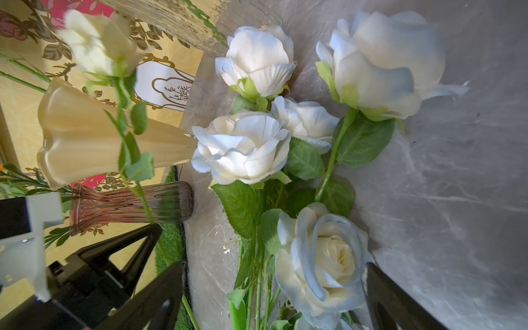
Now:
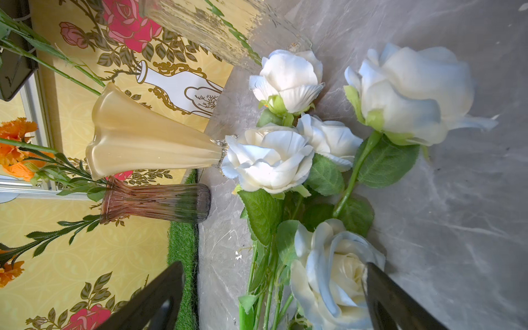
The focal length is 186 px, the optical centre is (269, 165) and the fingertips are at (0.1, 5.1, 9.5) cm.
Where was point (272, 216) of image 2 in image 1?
[254, 208]
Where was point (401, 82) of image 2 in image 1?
[373, 52]
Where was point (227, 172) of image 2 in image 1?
[198, 166]
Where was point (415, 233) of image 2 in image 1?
[395, 207]
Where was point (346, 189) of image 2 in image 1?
[326, 171]
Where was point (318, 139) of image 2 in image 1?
[294, 122]
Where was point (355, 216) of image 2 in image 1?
[337, 198]
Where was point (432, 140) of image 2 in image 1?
[406, 112]
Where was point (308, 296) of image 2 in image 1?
[295, 284]
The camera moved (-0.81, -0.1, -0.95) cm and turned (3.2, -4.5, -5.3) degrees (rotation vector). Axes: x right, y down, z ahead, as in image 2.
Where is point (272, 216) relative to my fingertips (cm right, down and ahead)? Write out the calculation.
In image 1: (254, 208)
Lens distortion: small
With the camera's turn undone = (254, 208) rotated by (-3.2, 4.5, 5.3) degrees = (264, 218)
Disparity in x = 264 - 272 = -8 px, too small to triangulate
Depth by eye ≈ 18.9 cm
Right of the camera ≈ 0.3 cm
Down from the camera ≈ 4.9 cm
Offset = (right, down, depth) - fingertips = (0.3, 4.9, 18.9) - (0.1, 5.1, 9.5) = (0.2, -0.2, 9.4) cm
Is that point where the fingertips would close? no
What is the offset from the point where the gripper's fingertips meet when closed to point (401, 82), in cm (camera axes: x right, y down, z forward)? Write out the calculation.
In image 1: (373, 52)
Lens distortion: small, but non-square pixels can throw off triangulation
Depth by eye ≈ 11.5 cm
Right of the camera ≈ 8.2 cm
Down from the camera ≈ -4.8 cm
Offset = (right, down, depth) - fingertips = (8.2, -4.8, 11.5) - (0.1, 5.1, 9.5) = (8.1, -9.9, 2.0) cm
Is that point where the fingertips would close? no
